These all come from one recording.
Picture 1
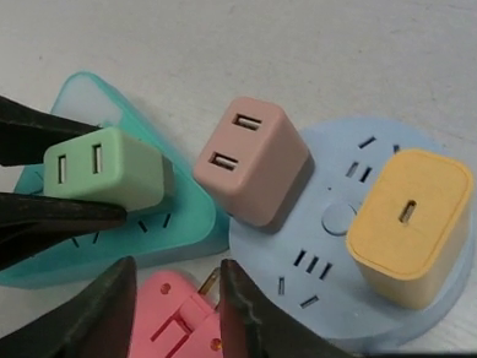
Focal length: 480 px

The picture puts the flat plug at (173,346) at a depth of 218 millimetres.
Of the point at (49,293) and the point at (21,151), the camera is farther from the point at (49,293).
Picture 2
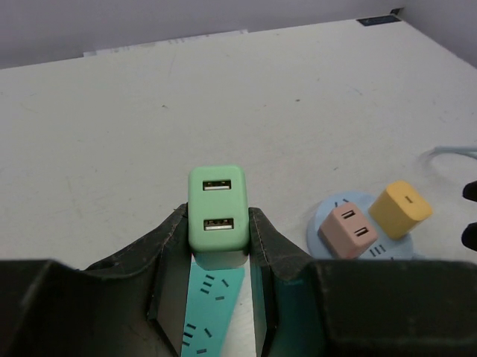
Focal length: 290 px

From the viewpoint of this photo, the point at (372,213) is 303 millimetres away.
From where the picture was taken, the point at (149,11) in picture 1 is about 364 millimetres away.
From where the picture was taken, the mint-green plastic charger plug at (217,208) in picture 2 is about 123 millimetres away.
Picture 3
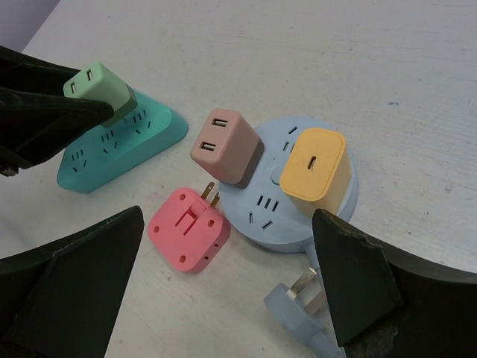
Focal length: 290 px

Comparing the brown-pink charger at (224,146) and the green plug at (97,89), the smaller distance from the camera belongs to the brown-pink charger.
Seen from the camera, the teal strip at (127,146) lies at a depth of 289 millimetres.
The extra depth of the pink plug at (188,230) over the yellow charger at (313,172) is 86 millimetres.
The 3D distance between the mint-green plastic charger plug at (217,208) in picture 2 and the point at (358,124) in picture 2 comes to 381 millimetres.
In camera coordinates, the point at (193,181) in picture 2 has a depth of 130 millimetres.
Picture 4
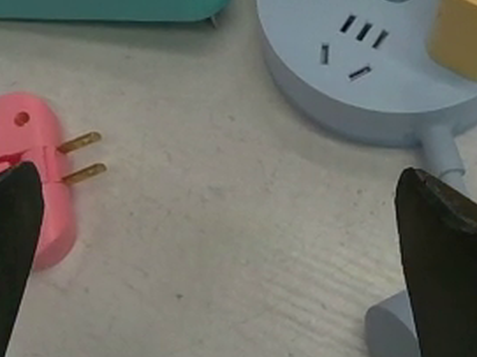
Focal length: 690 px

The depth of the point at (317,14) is 234 millimetres.
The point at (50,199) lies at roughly 240 millimetres from the camera.
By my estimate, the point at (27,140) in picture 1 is 200 millimetres from the camera.
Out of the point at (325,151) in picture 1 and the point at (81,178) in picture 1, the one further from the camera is the point at (325,151) in picture 1.
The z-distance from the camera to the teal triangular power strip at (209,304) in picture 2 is 241 millimetres.
